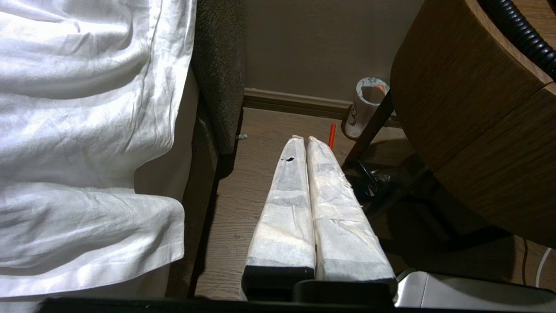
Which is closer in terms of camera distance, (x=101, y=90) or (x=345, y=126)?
(x=101, y=90)

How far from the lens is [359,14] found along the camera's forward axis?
610 mm

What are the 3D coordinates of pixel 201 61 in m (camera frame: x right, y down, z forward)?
(-0.109, -0.144, 0.401)

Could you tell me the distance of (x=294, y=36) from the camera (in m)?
0.679

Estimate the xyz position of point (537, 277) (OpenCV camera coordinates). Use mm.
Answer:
(696, 309, 743)

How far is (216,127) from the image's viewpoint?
0.573 meters

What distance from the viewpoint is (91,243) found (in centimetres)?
18.6

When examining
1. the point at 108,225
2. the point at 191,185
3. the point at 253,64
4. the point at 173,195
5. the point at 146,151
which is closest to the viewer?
the point at 108,225

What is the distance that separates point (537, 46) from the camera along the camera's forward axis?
0.708 feet

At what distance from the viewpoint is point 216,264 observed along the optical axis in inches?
27.08

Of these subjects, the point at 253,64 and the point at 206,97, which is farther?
the point at 253,64

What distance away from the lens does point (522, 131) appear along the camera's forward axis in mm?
233

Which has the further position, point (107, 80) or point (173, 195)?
point (173, 195)

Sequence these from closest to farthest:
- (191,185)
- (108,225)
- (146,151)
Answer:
(108,225) → (146,151) → (191,185)

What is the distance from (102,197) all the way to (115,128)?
0.165ft

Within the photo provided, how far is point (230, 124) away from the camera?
62.8cm

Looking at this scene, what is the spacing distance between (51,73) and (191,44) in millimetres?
131

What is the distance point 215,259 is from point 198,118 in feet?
1.238

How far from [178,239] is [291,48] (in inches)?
23.80

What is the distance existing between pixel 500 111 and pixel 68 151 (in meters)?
0.333

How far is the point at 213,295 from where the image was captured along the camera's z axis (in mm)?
655

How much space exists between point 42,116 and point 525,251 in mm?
1057

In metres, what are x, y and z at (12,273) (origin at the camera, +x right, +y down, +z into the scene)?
(-0.158, 0.067, 0.168)
